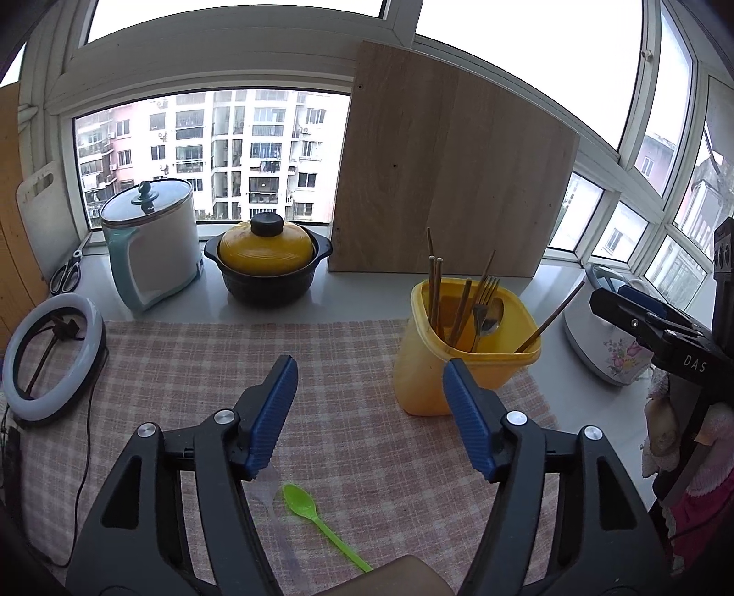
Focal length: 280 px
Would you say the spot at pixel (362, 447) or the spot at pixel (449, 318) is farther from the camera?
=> The spot at pixel (449, 318) is farther.
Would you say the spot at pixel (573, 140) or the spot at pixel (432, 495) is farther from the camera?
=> The spot at pixel (573, 140) is farther.
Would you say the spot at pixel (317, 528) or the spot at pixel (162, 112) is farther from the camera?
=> The spot at pixel (162, 112) is farther.
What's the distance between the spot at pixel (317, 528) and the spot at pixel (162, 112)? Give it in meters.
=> My estimate is 0.685 m.
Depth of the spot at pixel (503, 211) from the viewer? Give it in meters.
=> The camera is 0.539 m from the spot at pixel (503, 211).
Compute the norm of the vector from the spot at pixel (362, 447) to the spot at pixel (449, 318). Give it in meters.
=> It's about 0.190 m.
